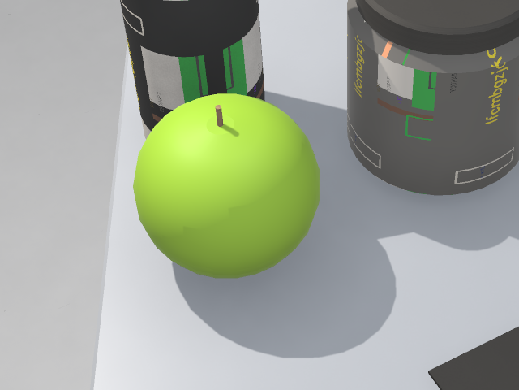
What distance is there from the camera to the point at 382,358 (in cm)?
50.1

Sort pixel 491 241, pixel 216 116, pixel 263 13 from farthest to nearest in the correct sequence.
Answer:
pixel 263 13 → pixel 491 241 → pixel 216 116

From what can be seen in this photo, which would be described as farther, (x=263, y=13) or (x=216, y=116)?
(x=263, y=13)

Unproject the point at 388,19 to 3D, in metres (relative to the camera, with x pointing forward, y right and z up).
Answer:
(0.493, 0.054, 0.073)

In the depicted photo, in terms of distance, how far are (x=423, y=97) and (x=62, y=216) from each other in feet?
3.771

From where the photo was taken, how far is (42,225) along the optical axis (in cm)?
159.5

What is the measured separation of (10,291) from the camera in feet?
4.996

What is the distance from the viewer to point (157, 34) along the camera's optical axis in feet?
1.706

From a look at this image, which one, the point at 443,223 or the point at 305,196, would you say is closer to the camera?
the point at 305,196

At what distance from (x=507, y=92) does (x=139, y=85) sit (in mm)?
171

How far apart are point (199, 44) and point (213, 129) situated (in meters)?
0.051

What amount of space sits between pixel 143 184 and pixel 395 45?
0.122 metres

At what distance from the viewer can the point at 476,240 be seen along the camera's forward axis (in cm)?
54.1

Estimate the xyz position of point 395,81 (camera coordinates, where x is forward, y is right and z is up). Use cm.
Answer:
(50.9, 5.9, 4.9)

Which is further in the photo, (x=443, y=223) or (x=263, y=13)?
(x=263, y=13)

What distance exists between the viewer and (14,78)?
1795mm

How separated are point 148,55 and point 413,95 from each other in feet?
0.396

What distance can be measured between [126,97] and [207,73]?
0.094 metres

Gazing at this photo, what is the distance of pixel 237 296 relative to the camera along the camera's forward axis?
527 millimetres

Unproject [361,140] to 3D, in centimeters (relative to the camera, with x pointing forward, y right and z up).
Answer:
(55.7, 4.8, 2.5)

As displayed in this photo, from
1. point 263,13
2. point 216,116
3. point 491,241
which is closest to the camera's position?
point 216,116

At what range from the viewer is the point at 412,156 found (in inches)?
21.13

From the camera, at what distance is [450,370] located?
49.3cm
